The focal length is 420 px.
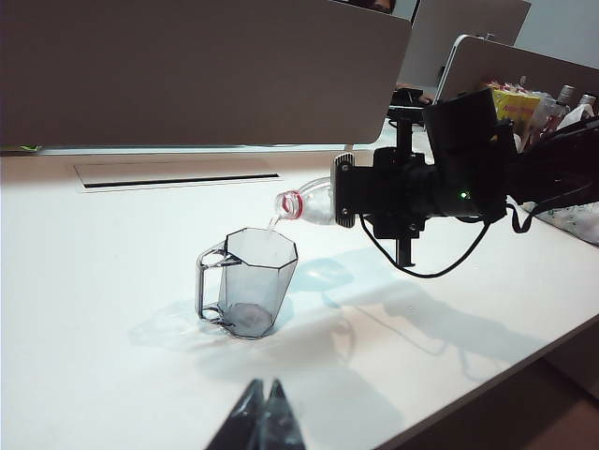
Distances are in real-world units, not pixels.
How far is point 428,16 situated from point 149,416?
1.316 m

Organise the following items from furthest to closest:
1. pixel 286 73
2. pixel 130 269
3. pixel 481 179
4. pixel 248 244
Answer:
pixel 286 73, pixel 130 269, pixel 248 244, pixel 481 179

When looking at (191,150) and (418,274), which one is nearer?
(418,274)

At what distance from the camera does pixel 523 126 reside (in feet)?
4.142

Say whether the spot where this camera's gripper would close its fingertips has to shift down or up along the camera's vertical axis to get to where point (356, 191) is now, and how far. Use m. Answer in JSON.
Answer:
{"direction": "up", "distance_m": 0.075}

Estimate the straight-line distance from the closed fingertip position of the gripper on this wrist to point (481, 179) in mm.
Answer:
353

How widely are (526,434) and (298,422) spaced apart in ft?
3.846

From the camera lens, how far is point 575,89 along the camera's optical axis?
138.7 cm

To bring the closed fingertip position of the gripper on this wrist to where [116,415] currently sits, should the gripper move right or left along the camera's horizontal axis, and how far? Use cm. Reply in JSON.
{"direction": "left", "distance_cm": 15.6}

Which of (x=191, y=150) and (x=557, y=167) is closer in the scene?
(x=557, y=167)

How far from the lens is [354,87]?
106.8 centimetres

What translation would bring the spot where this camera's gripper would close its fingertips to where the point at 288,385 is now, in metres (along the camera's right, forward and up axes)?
(-0.010, 0.341, -0.125)

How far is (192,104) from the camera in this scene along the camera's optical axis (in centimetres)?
86.6

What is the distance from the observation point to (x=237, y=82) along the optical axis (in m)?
0.890

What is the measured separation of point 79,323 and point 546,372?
1591 mm

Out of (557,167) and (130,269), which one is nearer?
(557,167)

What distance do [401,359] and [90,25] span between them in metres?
0.698

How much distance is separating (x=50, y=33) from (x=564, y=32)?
2596 millimetres

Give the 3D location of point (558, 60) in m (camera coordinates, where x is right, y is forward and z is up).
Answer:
(0.805, 1.368, 0.531)

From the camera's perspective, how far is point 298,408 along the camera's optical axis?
41.6 centimetres

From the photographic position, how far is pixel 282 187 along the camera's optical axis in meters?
0.879

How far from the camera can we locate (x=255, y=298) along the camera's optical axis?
17.95 inches

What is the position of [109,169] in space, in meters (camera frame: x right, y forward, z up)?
(-0.362, 0.783, 0.104)

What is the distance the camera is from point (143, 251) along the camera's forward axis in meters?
0.584

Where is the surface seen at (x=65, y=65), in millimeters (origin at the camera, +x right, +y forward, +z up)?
(-403, 709, 267)

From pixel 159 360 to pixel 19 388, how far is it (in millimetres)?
119

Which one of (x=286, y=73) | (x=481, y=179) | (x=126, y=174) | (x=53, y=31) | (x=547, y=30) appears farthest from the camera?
(x=547, y=30)
